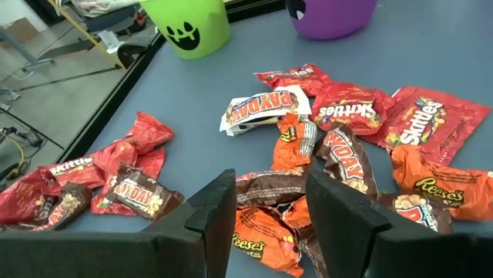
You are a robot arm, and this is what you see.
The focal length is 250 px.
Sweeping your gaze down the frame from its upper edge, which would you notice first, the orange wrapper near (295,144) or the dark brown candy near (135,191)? the orange wrapper
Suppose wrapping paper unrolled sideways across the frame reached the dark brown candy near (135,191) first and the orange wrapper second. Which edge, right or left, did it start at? left
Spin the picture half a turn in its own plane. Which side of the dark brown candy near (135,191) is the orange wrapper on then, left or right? left
